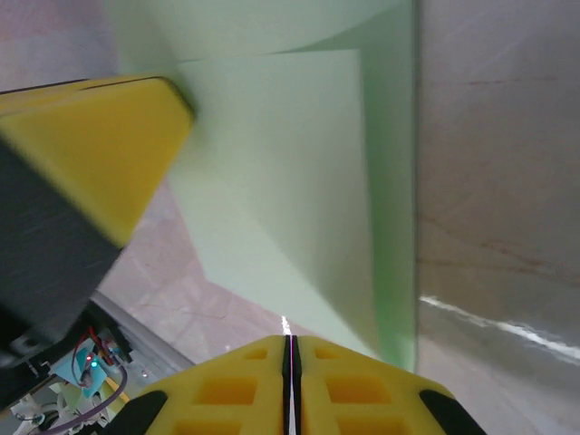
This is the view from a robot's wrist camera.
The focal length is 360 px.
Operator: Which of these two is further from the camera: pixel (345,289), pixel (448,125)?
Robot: Pixel (345,289)
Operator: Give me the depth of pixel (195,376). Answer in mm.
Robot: ~68 millimeters
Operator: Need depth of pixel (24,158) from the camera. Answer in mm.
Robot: ~70 millimeters
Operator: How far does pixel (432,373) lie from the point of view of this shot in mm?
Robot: ~97 millimeters
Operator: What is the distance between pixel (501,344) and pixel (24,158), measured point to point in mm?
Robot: ~106 millimeters
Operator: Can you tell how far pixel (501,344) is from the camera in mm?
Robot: ~77 millimeters
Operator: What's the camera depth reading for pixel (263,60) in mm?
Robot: ~78 millimeters
